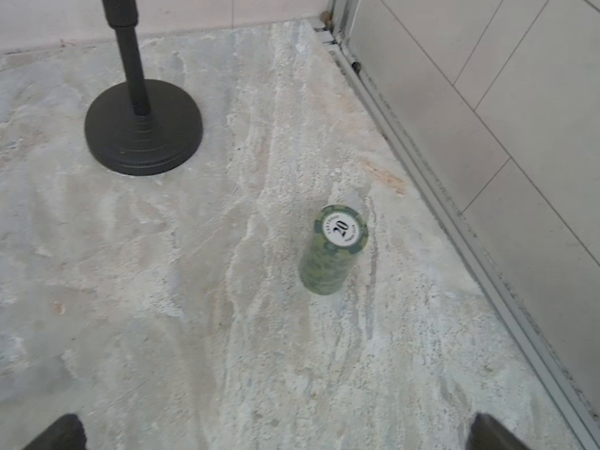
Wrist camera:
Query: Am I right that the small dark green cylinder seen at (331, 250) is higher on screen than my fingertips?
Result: yes
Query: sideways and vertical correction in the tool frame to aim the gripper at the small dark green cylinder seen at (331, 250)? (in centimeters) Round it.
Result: 4 centimetres right, 6 centimetres down
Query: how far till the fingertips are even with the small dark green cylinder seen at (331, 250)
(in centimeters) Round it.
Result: 17 centimetres
